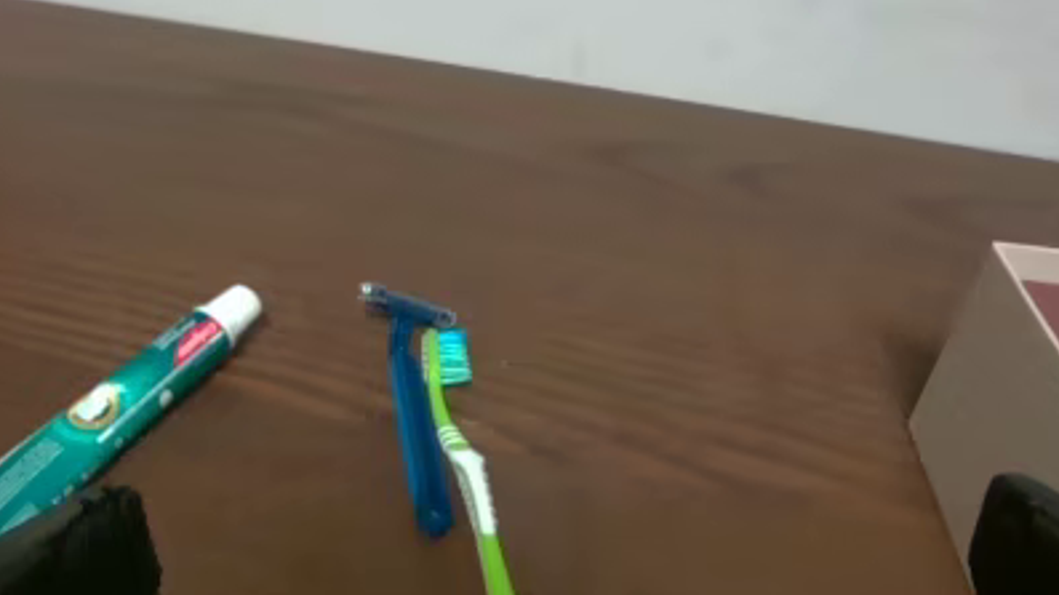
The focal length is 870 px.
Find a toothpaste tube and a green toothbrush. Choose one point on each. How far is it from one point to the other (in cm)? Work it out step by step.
Toothpaste tube: pixel (65, 454), depth ≈ 28.3 cm
Green toothbrush: pixel (444, 345), depth ≈ 35.5 cm
Gap across the image ≈ 12.0 cm
Depth gap = 35.5 − 28.3 = 7.2 cm
Distance = √(gap across the image² + depth gap²) = √(12.0² + 7.2²) = 14.0 cm
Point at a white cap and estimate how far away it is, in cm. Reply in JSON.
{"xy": [236, 308], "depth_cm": 34.6}
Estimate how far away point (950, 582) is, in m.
0.295
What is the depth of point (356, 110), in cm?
55.2
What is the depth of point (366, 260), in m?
0.419
